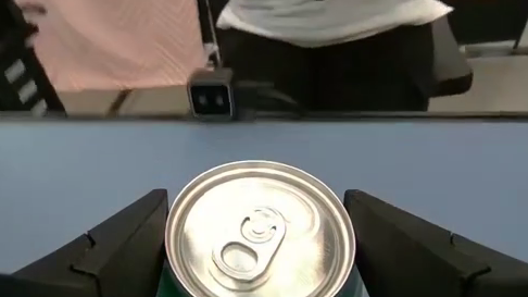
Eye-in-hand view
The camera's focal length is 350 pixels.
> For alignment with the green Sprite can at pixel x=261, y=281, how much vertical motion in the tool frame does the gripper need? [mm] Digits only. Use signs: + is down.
7
